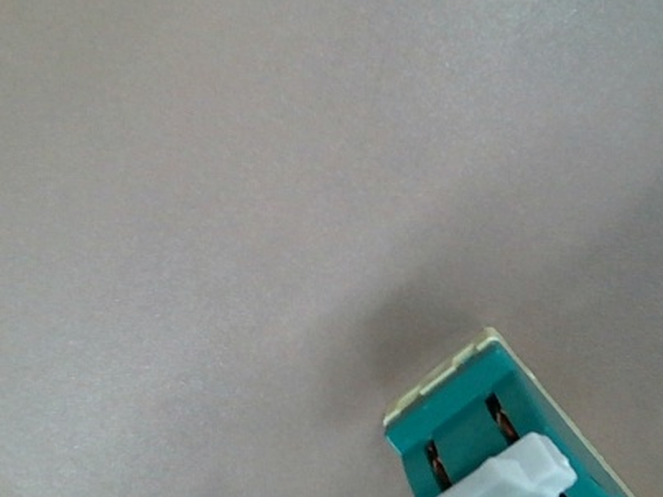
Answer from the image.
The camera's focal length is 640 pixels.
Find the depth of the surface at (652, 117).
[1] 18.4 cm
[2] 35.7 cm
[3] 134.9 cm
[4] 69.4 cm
1
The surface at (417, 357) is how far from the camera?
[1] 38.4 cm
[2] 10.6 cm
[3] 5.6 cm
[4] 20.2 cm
4
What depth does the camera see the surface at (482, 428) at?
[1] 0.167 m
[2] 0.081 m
1
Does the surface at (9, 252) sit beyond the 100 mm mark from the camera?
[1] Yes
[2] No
1
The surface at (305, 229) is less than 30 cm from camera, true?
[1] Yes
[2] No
1
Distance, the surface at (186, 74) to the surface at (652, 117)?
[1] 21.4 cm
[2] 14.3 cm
2
